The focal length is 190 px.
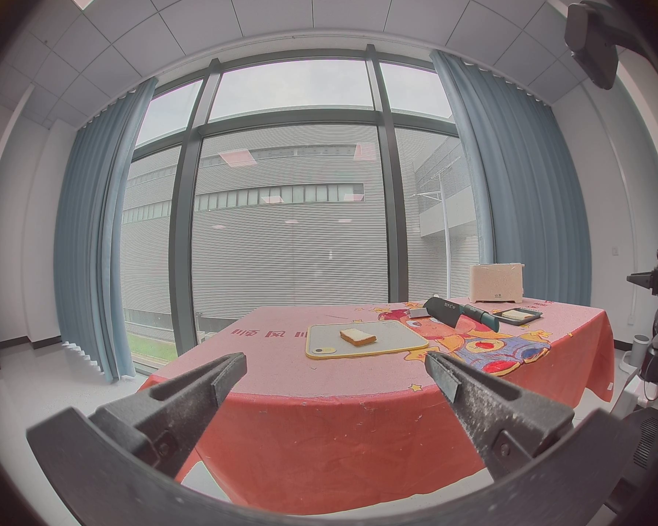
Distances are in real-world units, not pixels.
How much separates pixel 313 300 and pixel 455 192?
1.25m

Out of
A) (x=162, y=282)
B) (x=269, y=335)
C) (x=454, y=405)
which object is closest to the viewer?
(x=454, y=405)

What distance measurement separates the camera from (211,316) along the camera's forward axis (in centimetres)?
120.9

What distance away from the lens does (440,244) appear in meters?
1.19

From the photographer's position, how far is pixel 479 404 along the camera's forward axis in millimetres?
49

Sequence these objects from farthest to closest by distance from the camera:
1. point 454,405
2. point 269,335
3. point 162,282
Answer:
point 162,282 > point 269,335 > point 454,405

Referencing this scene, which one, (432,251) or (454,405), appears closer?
(454,405)

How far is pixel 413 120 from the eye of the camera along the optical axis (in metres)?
1.19

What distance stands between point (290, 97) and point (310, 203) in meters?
0.94

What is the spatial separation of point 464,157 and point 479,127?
0.875ft

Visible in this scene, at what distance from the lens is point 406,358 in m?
0.32

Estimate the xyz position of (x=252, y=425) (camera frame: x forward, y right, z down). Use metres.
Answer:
(0.200, -0.103, 0.218)

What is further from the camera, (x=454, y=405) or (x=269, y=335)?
(x=269, y=335)

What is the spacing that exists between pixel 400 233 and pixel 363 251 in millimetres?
256

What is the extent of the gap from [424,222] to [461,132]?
790mm

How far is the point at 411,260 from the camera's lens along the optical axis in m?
1.19

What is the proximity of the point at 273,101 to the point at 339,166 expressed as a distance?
2.616ft

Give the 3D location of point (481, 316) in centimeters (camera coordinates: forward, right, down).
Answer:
(35.1, 34.0, 11.9)

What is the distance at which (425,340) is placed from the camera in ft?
1.23

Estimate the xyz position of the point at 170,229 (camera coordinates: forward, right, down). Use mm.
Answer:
(1081, -1080, -229)

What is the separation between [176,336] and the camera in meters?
1.07

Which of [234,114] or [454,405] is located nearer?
[454,405]

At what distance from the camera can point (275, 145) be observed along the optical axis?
1209mm
